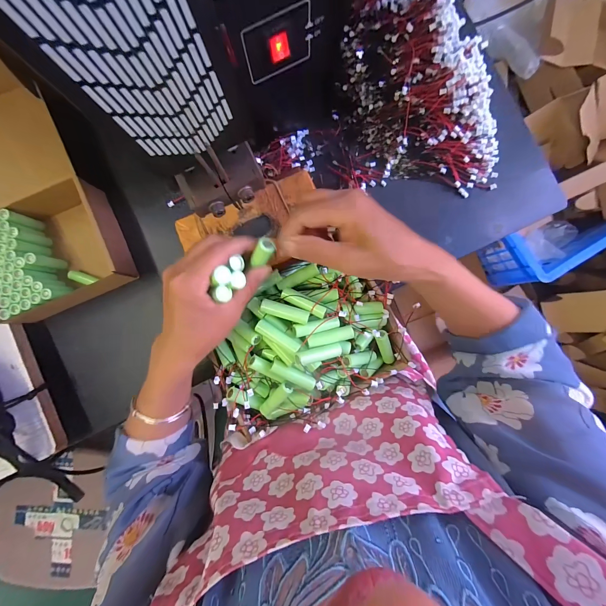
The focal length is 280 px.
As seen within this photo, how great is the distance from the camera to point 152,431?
0.286m

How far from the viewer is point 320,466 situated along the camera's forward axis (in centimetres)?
22.3

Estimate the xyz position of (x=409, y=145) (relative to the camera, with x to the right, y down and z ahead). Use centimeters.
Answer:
(14.2, -20.9, 36.7)

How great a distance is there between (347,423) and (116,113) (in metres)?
0.281

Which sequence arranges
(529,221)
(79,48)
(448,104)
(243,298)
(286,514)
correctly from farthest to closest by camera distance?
1. (529,221)
2. (448,104)
3. (243,298)
4. (286,514)
5. (79,48)

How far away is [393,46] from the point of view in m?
0.329

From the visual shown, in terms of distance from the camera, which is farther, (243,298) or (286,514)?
(243,298)

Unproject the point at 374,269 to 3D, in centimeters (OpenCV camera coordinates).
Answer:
(5.4, -2.6, 21.1)

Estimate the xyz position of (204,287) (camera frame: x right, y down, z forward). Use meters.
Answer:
(-0.077, -0.012, 0.217)

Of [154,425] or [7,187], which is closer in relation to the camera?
[154,425]

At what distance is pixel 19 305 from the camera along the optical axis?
1.113 feet

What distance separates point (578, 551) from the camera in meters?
0.139

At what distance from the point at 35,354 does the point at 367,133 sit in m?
0.529

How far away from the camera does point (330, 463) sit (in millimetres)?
223

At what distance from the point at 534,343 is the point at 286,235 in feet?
0.815

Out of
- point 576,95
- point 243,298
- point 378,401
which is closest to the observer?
point 243,298

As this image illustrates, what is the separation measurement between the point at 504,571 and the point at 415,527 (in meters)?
0.045

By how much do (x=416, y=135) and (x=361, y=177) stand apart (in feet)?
0.277

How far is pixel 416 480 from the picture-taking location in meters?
0.200

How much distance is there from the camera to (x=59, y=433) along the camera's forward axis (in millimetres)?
355

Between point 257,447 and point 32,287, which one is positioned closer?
point 257,447

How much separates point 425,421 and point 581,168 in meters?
0.897

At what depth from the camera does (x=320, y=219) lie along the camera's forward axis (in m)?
0.209
